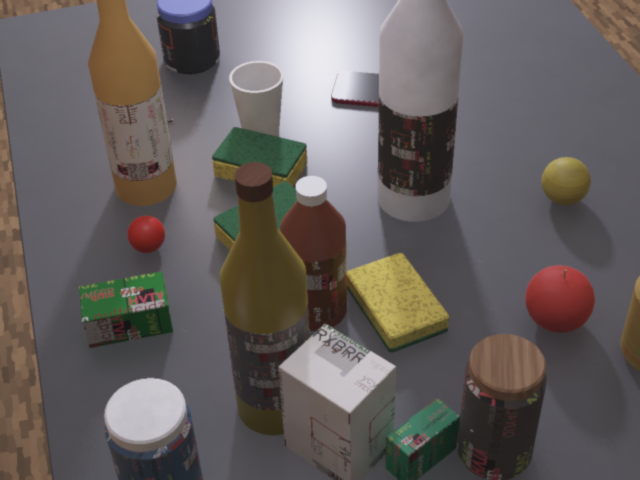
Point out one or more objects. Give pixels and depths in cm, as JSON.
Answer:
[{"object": "cup", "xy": [258, 104], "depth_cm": 128.2}, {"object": "jar", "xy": [501, 406], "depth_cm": 88.2}]

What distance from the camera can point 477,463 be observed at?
3.116 ft

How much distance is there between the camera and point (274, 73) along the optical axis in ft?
4.31

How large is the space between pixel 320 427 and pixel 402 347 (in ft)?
0.60

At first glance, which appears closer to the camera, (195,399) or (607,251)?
(195,399)

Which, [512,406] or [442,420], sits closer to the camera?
[512,406]

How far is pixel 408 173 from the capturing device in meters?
1.17

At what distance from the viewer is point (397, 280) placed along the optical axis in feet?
3.67

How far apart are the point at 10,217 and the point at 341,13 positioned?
109.0cm

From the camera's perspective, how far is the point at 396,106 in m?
1.12

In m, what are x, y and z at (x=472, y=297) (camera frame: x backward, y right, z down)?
(-1.132, 0.167, 0.063)

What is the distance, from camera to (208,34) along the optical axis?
4.650ft

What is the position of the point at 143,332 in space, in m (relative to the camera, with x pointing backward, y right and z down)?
(-1.096, -0.187, 0.098)

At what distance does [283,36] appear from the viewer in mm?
1515

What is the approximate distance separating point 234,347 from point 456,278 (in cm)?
32.0

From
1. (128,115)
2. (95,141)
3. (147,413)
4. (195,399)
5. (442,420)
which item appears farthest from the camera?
(95,141)

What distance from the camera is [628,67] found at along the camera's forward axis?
1.44m

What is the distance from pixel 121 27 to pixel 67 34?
46.3 centimetres
